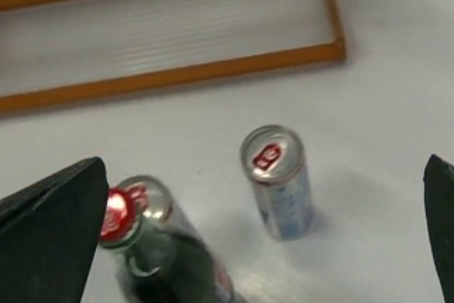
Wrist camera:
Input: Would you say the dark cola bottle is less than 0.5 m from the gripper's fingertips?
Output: yes
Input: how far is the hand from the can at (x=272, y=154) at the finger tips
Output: 0.294 m
